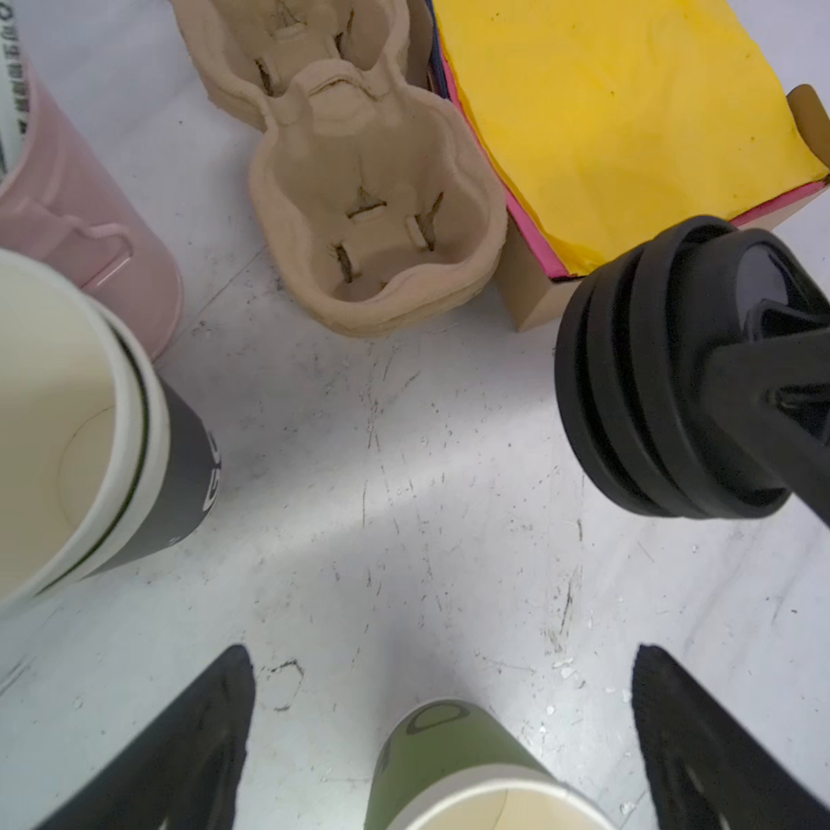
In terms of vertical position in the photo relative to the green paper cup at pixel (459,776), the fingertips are further up.
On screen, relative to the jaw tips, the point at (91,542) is higher.
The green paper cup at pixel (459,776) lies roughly 2.4 inches from the fingertips.
